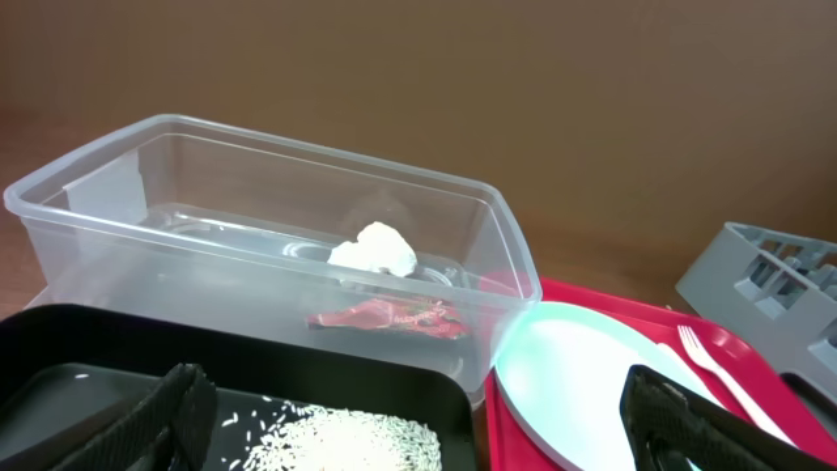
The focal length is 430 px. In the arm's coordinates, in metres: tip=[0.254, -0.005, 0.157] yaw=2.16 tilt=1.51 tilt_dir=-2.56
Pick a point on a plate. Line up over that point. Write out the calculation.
Plate: pixel (570, 352)
Going straight down, the gripper lands: below the picture
Gap right in the picture: about 0.180 m
Gap up in the picture: about 0.215 m
Picture right, in the arm's axes = (cos(yaw), sin(yaw)) = (cos(2.16), sin(2.16)) = (-0.556, 0.831)
Picture up, in the arm's axes = (-sin(yaw), cos(yaw)) = (-0.831, -0.556)
Move = gap right * picture right + gap up * picture up = 0.180 * (-0.556, 0.831) + 0.215 * (-0.831, -0.556) = (-0.279, 0.030) m
New position = tip + move = (0.254, -0.005) + (-0.279, 0.030) = (-0.025, 0.025) m
Distance to move = sqrt((-0.279)^2 + 0.030^2) = 0.281 m
Already lined up (within 0.02 m)? 0.281 >= 0.02, so no
